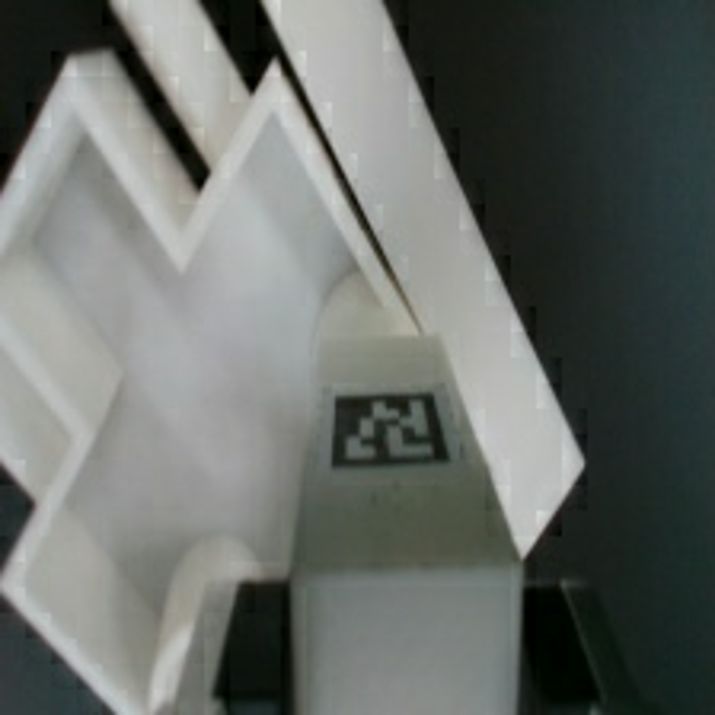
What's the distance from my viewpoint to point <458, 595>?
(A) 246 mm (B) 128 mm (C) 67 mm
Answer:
C
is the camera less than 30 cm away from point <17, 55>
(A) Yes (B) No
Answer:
A
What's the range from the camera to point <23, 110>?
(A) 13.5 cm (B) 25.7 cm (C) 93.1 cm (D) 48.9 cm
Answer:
A
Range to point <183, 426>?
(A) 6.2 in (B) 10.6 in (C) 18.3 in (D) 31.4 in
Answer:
A
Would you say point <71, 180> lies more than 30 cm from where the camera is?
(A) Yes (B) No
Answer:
B
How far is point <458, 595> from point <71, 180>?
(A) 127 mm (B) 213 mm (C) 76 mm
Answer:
A
